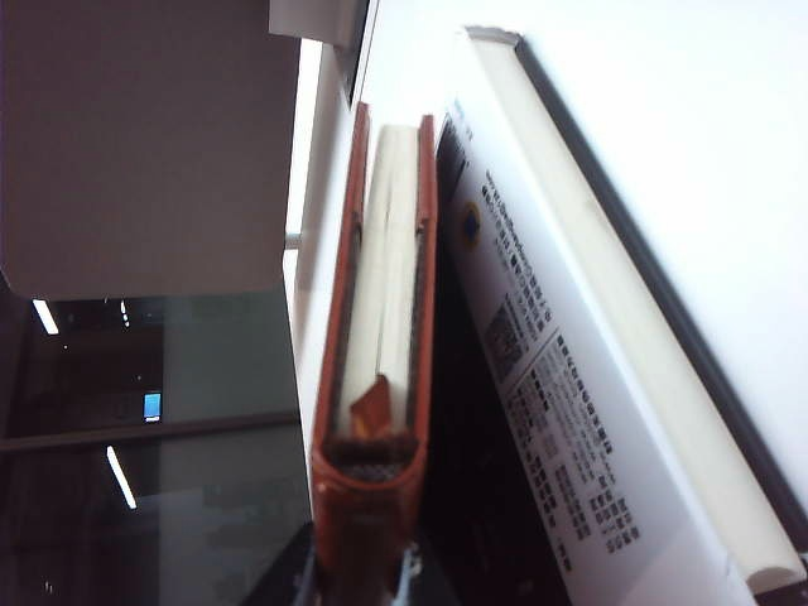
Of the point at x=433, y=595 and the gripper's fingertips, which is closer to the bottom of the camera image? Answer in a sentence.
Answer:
The point at x=433, y=595 is closer to the bottom edge than the gripper's fingertips.
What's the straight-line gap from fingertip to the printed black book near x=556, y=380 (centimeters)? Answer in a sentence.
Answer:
From the end effector fingertips to the printed black book near x=556, y=380 it is 6.3cm.
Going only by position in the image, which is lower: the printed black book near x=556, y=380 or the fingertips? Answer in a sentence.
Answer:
In the image, the fingertips appear lower than the printed black book near x=556, y=380.
